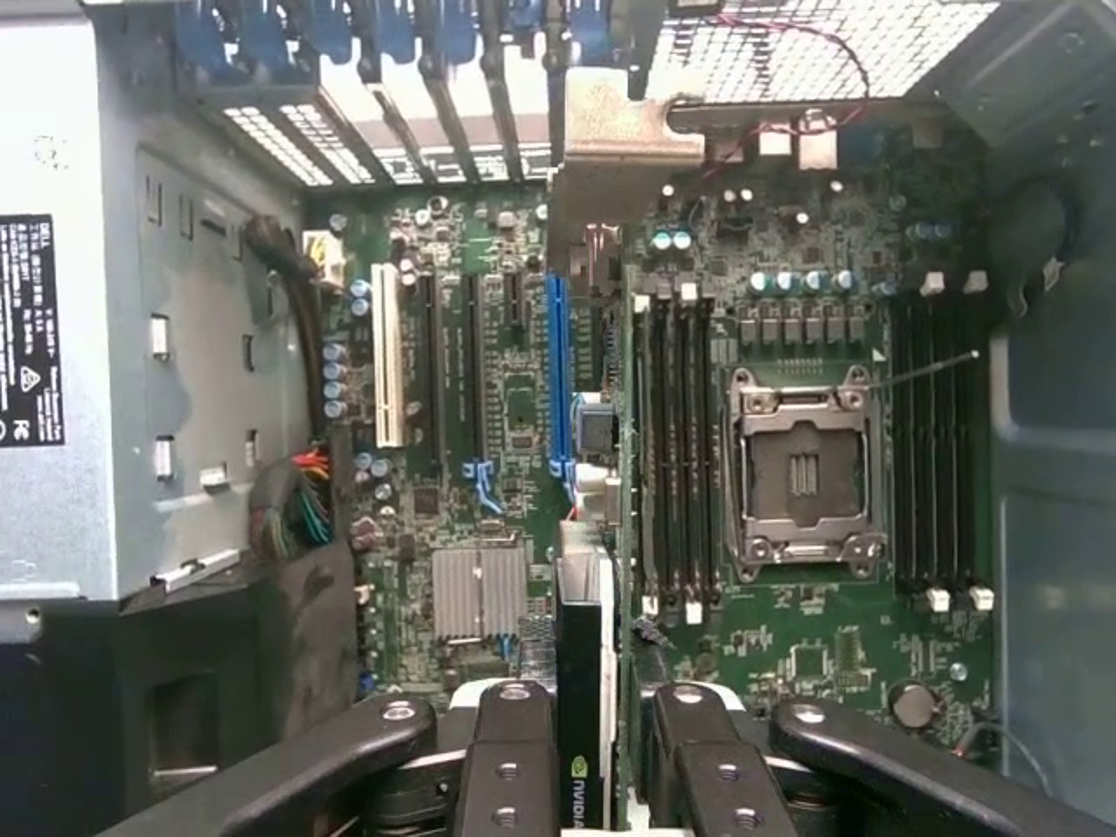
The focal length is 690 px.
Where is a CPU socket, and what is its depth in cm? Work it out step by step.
Pixel: (799, 445)
Edges: (799, 388), (808, 564)
Size in pixels = sqrt((808 - 799)^2 + (564 - 388)^2) = 176 px
Real size ≈ 8.4 cm
Depth = focal length * real size / size in pixels = 690 * 8.4 / 176 = 32.9 cm
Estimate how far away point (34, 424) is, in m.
0.19
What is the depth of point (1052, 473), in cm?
29.0
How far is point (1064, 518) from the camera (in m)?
0.28
